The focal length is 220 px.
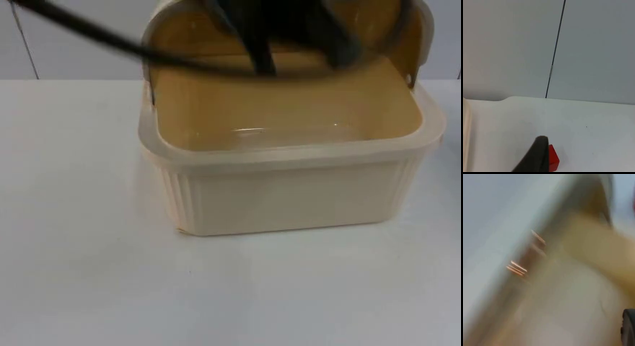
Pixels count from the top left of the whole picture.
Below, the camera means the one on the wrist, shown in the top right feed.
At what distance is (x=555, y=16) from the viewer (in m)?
0.53

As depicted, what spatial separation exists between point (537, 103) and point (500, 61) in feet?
0.63

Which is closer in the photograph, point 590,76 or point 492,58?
point 492,58

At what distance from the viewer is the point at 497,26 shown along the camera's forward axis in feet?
1.79

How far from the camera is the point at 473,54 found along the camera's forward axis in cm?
60.6

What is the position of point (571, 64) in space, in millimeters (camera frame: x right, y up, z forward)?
(66, 64, 642)

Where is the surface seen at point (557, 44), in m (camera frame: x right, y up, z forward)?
(0.024, 0.110, 0.589)

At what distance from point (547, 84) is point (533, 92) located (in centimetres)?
5.7

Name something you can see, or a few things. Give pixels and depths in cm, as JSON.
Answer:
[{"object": "pale grey partition wall", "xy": [605, 47], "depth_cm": 60.0}, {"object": "small red block", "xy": [552, 158], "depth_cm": 52.7}]

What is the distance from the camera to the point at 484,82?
683 millimetres

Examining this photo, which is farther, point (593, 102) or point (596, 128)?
point (593, 102)

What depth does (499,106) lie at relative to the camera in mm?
697

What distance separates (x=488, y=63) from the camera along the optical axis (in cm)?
62.9

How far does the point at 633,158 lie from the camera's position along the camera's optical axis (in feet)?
2.04

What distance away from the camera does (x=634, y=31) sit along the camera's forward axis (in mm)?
567

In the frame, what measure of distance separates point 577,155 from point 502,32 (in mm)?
384

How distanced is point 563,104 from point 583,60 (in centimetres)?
18.6
